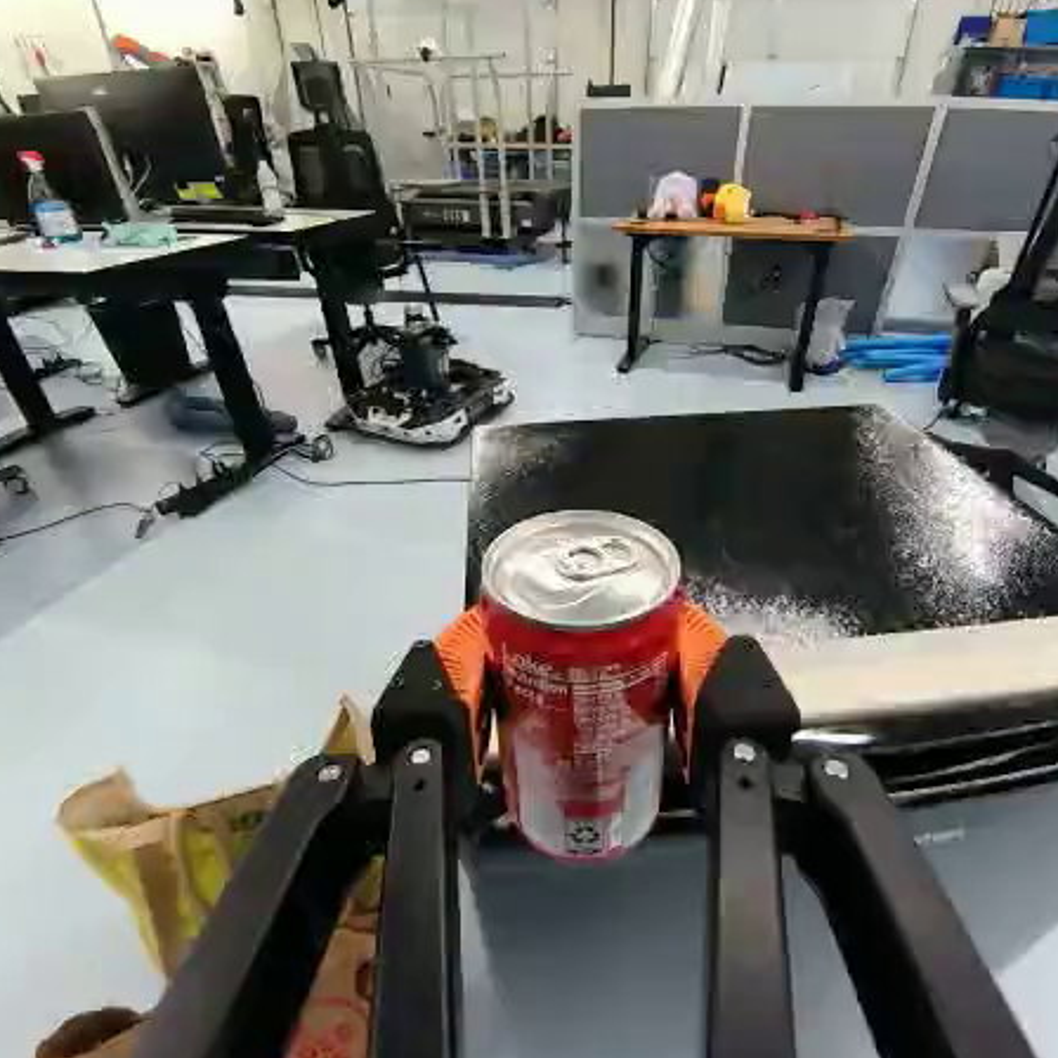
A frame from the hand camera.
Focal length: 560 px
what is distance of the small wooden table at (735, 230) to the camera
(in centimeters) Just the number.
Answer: 242.9
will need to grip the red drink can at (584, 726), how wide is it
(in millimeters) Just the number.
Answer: 46
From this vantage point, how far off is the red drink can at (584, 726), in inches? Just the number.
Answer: 6.4
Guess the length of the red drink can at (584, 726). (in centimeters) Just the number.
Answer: 11.5
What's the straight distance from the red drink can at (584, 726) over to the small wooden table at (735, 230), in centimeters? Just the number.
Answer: 271.4
